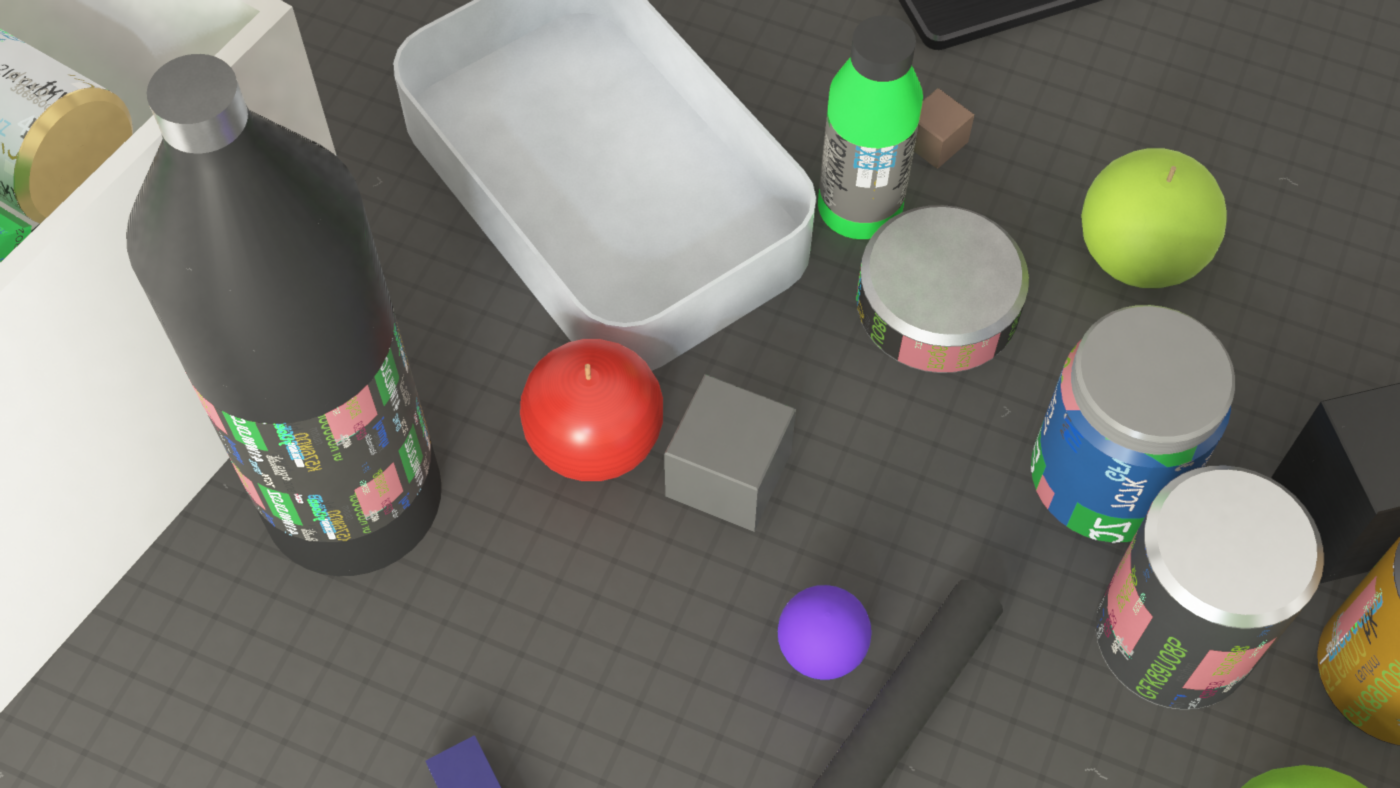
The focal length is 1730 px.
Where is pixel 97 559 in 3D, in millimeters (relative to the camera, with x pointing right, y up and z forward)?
(-279, -77, 803)

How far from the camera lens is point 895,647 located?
2.670ft

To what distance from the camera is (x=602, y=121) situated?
960 mm

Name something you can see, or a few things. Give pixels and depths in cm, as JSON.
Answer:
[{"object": "bottle", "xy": [870, 130], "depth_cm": 84.5}]

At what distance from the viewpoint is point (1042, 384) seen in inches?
34.77

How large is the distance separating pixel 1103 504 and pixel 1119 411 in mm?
65

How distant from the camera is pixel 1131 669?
0.785 metres

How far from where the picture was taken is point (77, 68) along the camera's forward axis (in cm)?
88.7

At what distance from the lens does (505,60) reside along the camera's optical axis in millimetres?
981

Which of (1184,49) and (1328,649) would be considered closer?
(1328,649)

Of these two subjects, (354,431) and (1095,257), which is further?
(1095,257)

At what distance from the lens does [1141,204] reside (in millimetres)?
861

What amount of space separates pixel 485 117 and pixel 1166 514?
44.2cm

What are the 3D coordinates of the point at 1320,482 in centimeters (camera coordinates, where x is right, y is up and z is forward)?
(28.9, -4.1, 80.7)

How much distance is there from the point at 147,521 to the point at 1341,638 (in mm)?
554

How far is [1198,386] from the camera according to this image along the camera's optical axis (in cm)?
76.1

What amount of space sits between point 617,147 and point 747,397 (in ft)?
0.652
